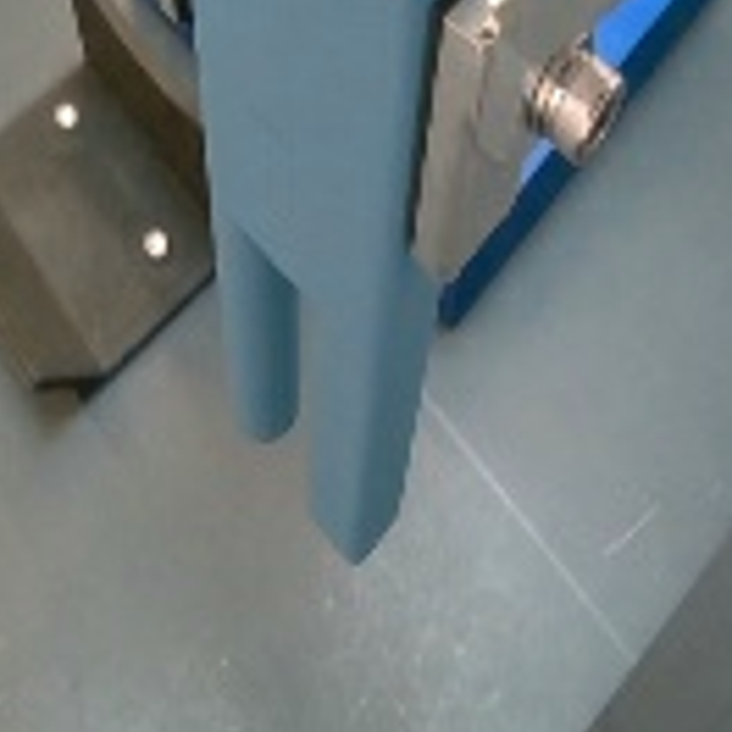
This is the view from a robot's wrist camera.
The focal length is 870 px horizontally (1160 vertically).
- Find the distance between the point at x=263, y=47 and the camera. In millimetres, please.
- 130 mm
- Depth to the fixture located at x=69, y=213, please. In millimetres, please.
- 394 mm
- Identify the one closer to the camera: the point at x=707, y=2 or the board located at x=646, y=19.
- The board located at x=646, y=19
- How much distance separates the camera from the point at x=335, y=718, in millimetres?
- 335 mm
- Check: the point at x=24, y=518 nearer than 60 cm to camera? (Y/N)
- Y
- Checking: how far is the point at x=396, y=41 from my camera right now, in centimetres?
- 11.0 cm
